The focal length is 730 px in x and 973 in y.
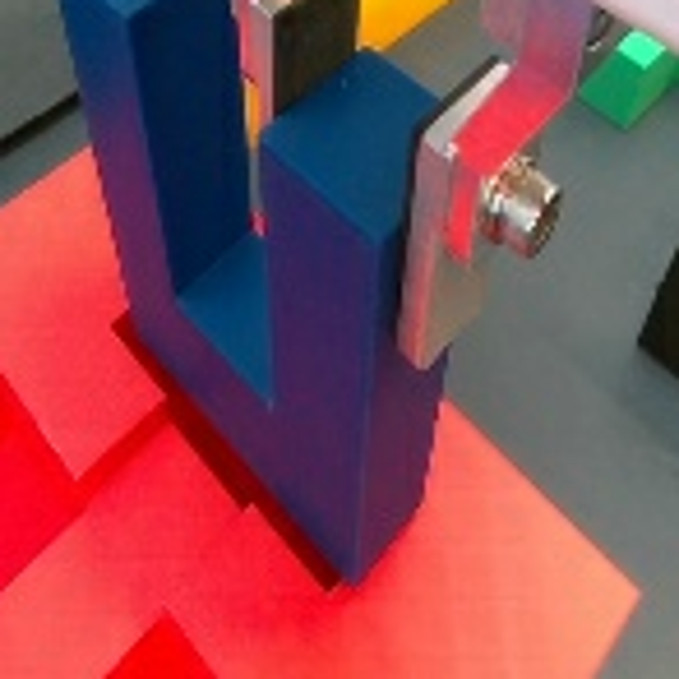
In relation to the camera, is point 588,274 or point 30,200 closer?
point 30,200

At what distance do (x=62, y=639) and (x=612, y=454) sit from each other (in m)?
0.21

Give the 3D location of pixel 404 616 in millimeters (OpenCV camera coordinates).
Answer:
(18, 57, 197)

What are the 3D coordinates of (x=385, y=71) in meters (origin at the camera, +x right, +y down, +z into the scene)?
(0.009, -0.040, 0.147)

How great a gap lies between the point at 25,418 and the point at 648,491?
0.23m

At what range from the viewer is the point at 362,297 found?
5.24 inches

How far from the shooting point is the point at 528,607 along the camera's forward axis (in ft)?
0.66

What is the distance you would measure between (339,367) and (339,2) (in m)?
0.05

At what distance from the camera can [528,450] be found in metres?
0.29

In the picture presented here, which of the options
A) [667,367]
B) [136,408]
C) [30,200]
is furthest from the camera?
[667,367]

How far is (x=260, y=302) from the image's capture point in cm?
19.9

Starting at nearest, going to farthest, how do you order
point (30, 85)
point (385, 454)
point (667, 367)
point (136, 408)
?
point (385, 454) < point (136, 408) < point (667, 367) < point (30, 85)

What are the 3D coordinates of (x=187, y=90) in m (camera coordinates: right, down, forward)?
(-0.036, -0.044, 0.174)

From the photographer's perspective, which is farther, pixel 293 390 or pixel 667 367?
pixel 667 367

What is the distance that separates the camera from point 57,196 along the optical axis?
10.63 inches

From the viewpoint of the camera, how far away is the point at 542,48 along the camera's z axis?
0.11 m

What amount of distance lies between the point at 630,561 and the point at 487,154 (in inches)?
7.82

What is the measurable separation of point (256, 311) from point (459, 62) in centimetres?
26.8

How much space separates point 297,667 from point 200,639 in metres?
0.03

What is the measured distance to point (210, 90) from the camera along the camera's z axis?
0.591 ft

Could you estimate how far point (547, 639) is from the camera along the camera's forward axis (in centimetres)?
19.5

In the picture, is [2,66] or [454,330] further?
[2,66]

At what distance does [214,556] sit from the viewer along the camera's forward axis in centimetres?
20.3
